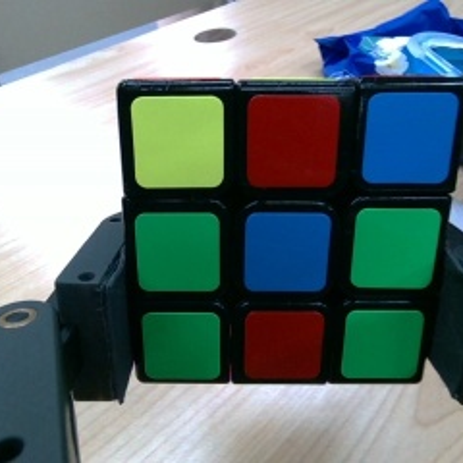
The scrambled puzzle cube measures 0.06 metres across.
In camera coordinates, the scrambled puzzle cube has a depth of 0.08 metres.
